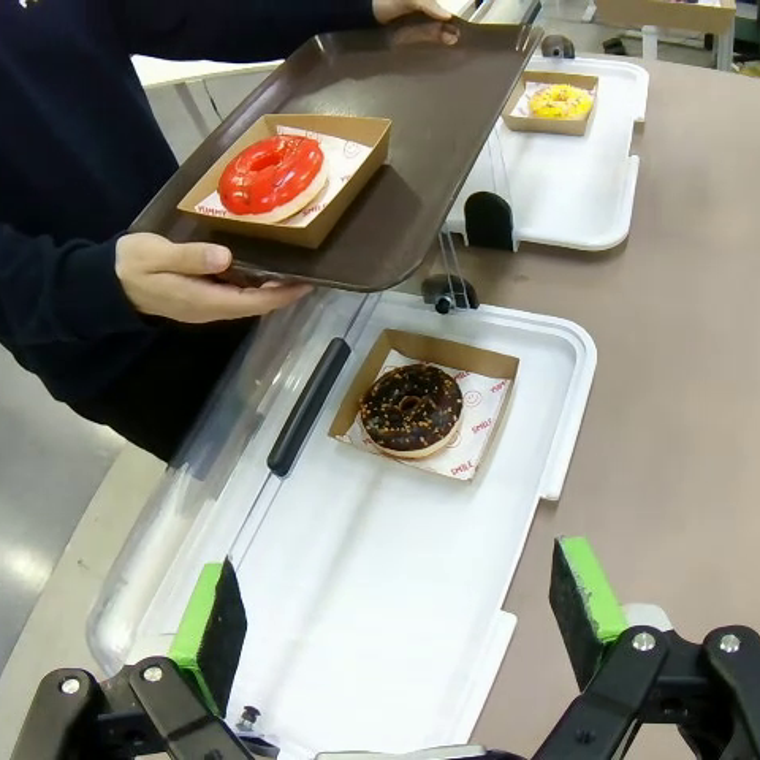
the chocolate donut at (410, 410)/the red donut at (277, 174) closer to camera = red donut
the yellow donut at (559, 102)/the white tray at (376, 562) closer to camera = white tray
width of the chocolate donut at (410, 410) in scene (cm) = 9
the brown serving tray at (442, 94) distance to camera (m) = 0.48
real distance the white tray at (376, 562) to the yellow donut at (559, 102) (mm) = 660
